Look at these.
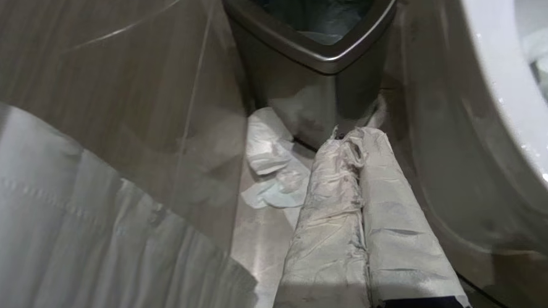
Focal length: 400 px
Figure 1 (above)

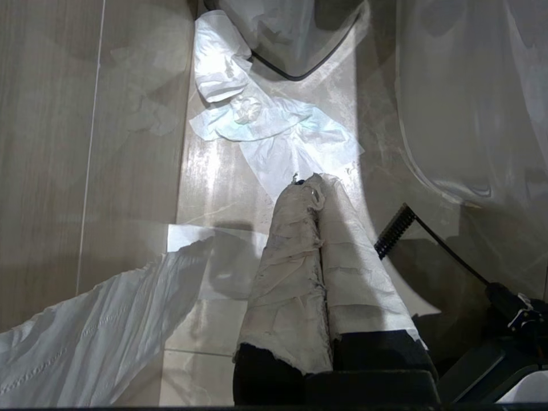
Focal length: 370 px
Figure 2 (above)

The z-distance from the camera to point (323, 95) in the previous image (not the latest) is 57 centimetres.
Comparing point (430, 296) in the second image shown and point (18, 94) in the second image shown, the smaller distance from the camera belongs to point (18, 94) in the second image shown.
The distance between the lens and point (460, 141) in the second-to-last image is 54 centimetres.
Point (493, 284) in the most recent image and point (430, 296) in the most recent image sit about 12 centimetres from each other.
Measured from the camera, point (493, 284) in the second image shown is 48 centimetres away.
